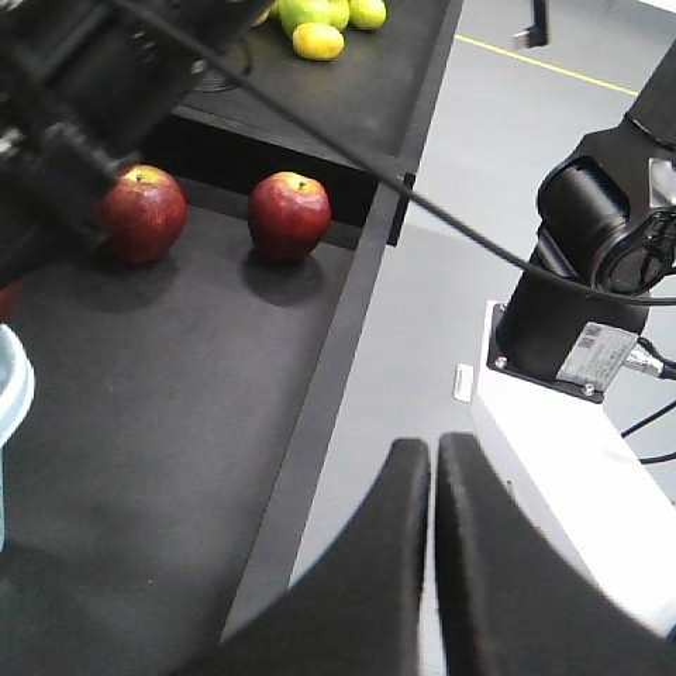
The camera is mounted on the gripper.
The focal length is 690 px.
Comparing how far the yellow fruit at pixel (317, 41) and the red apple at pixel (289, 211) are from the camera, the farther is the yellow fruit.
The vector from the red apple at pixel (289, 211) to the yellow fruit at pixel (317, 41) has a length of 52.8 centimeters.
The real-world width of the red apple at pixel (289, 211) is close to 7.5 centimeters.
